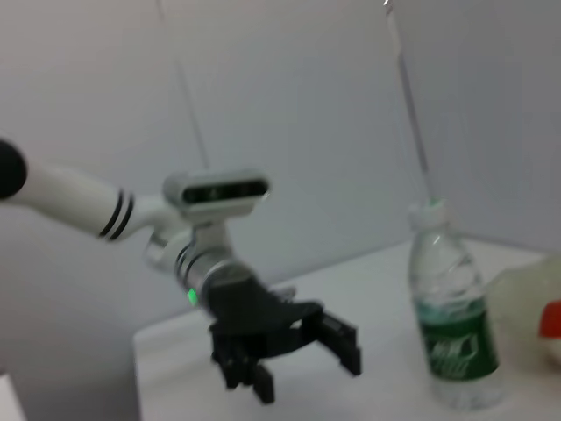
[request] Can you confirm whether the green label is narrower than 32mm? (Y/N)
[reply] N
[request] If someone slid the bottle over to the green label, would it travel up or down in the frame?
[reply] down
[request] If we moved the green label instead of the camera, which way sideways would it need to go to be horizontally centred in the photo?
[reply] left
[request] Without touching the camera, which way should the bottle be moved sideways so that it's centred horizontally in the frame?
[reply] left
